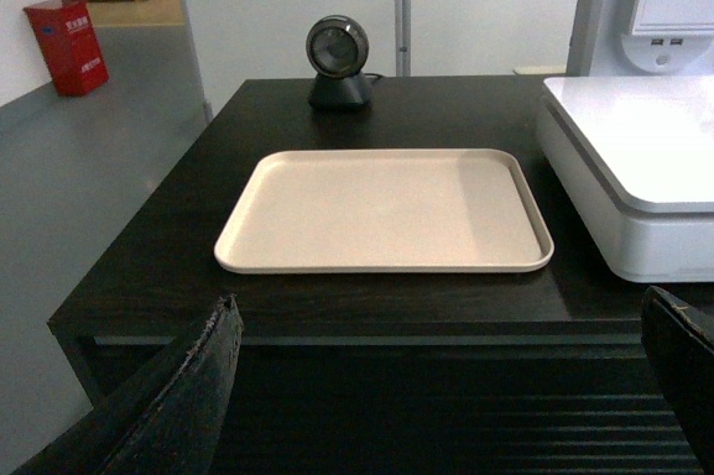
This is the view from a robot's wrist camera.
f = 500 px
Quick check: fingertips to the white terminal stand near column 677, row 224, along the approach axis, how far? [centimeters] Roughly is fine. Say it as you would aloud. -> twenty-two centimetres
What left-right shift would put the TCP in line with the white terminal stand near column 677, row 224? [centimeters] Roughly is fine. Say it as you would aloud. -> right twenty centimetres
